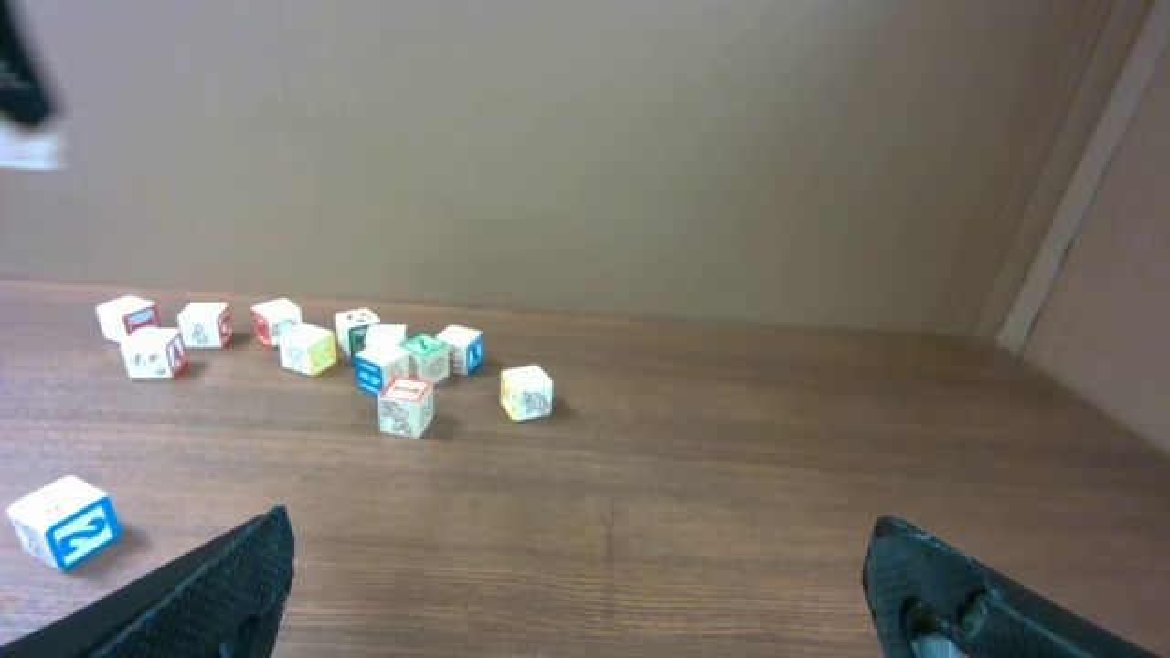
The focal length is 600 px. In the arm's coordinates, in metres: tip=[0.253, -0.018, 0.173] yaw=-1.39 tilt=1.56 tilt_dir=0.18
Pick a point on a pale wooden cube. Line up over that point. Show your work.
Pale wooden cube: at (63, 518)
Going straight down, the gripper lands: below the picture
Gap right in the picture ≈ -0.240 m
Gap up in the picture ≈ 0.150 m
Picture right, in the arm's axes = (cos(yaw), sin(yaw)) = (cos(-1.39), sin(-1.39)) = (0.180, -0.984)
Picture up, in the arm's axes = (-sin(yaw), cos(yaw)) = (0.984, 0.180)
Move = gap right × picture right + gap up × picture up = -0.240 × (0.180, -0.984) + 0.150 × (0.984, 0.180) = (0.104, 0.263) m
Goal = tip + move = (0.253, -0.018) + (0.104, 0.263) = (0.357, 0.245) m
Distance to move = √(0.104² + 0.263²) = 0.283 m
Already lined up (within 0.02 m)? 0.283 ≥ 0.02, so no
